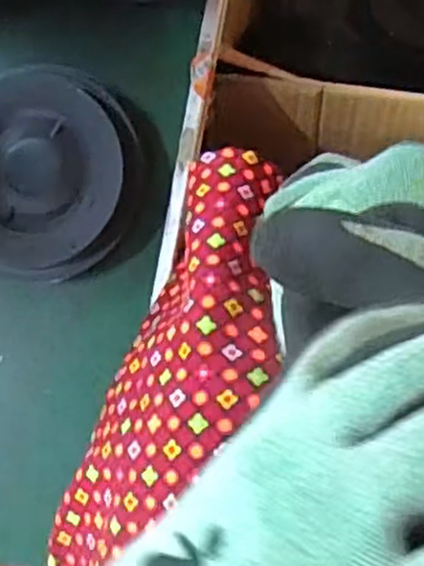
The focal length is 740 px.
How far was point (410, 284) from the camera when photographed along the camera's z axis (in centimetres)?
19.4

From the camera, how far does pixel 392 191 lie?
0.710 ft

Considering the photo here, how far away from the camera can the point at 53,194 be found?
428 mm

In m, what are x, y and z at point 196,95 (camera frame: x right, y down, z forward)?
(-0.009, -0.110, 0.439)

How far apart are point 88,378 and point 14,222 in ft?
0.33

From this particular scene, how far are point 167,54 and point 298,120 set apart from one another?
9.5cm

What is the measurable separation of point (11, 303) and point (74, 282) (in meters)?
0.04

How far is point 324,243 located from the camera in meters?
0.20

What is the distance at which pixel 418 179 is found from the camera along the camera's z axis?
0.708 feet

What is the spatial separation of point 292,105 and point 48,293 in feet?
0.63

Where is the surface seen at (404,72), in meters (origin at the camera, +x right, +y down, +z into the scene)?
(0.166, -0.182, 0.648)

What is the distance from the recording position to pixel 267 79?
465mm

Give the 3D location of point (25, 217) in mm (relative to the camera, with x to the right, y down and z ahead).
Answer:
(-107, -37, 428)

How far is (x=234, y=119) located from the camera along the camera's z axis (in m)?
0.50

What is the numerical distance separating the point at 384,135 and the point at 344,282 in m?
0.31

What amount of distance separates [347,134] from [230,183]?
0.490 ft

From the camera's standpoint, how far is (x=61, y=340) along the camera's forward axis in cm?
44.6

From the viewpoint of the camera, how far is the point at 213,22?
0.44m
